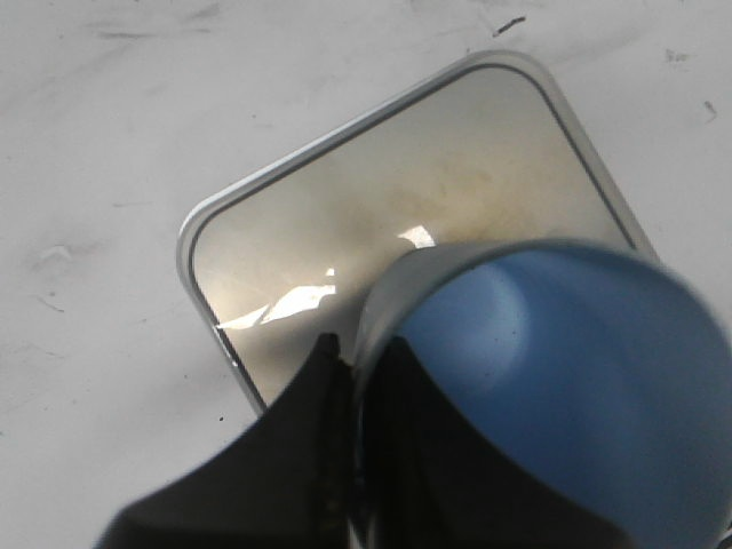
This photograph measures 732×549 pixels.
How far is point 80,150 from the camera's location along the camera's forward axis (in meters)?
0.226

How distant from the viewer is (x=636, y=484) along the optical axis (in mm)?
148

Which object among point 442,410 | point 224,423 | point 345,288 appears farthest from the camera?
point 224,423

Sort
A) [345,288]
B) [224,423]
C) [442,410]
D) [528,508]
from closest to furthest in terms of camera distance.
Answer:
[528,508]
[442,410]
[345,288]
[224,423]

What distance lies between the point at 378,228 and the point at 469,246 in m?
0.031

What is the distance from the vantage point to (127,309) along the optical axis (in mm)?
224

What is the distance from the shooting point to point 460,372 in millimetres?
193

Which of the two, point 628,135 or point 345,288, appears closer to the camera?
point 345,288

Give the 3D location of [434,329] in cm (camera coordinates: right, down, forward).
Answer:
(2.3, 2.8, 19.4)

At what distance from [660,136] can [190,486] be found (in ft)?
0.740

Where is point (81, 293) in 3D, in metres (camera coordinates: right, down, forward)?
(-0.113, 0.018, 0.224)

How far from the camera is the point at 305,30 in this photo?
228mm

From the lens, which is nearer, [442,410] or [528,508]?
[528,508]

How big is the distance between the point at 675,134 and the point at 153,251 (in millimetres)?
215

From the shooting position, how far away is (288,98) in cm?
22.6

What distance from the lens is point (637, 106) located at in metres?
0.228

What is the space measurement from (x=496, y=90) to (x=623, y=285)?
0.075 meters

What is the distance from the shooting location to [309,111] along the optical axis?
22.6 cm

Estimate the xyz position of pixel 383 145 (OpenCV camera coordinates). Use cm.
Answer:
(0.6, -3.5, 18.7)

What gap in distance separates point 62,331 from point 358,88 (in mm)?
152

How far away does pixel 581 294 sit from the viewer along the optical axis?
0.180 metres

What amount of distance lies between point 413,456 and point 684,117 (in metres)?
0.211

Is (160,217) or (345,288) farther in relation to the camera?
(160,217)
